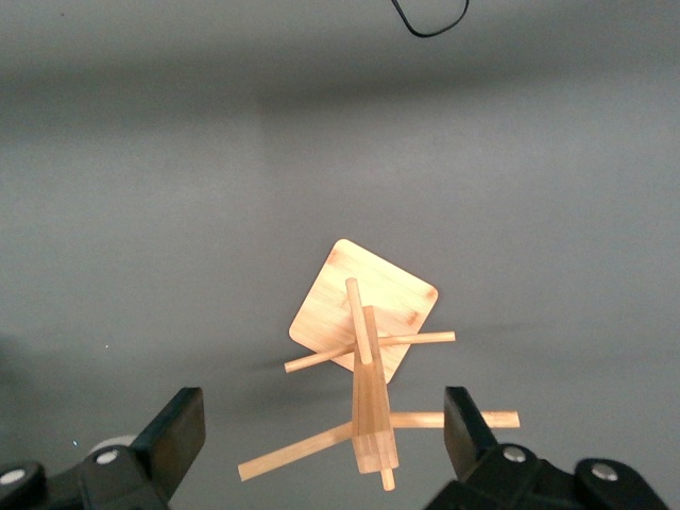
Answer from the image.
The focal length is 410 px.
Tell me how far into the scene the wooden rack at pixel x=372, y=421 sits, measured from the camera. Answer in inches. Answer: 10.3 in
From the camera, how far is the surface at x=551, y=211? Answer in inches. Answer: 22.6 in
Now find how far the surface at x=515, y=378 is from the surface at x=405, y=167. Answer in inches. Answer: 13.6 in
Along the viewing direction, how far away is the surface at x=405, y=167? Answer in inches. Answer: 22.6 in
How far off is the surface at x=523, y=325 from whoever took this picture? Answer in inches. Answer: 23.2 in
